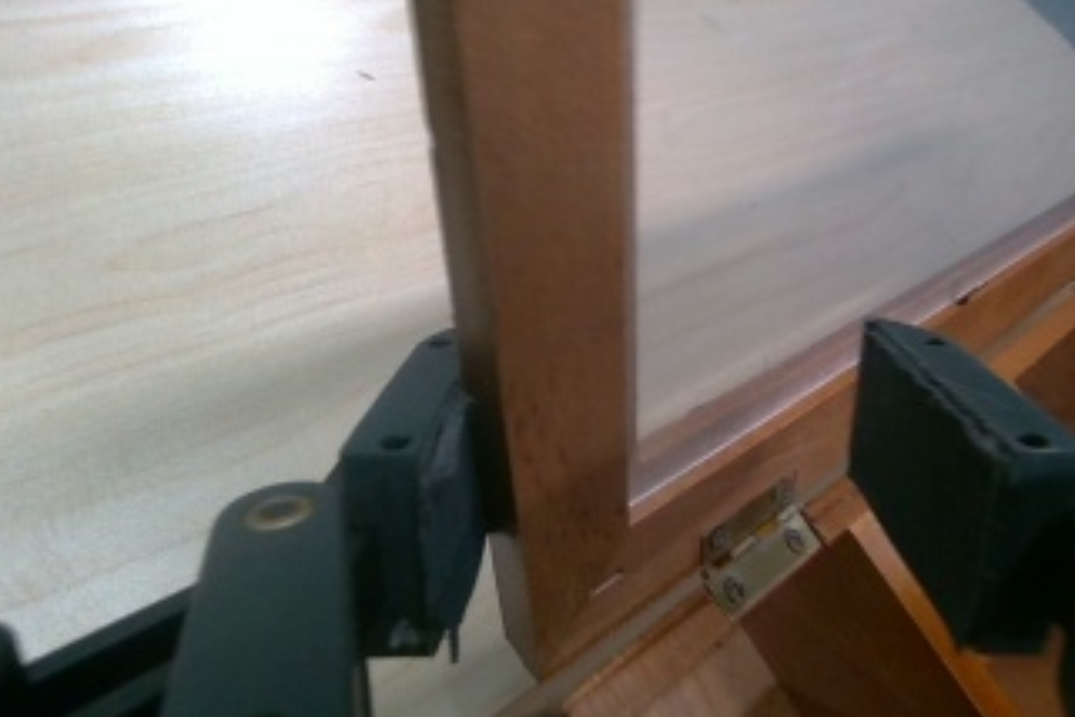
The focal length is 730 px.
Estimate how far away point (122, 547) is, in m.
0.130
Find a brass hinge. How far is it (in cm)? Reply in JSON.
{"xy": [765, 541], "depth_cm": 10.9}
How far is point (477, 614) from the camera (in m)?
0.147
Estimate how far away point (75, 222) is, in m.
0.157
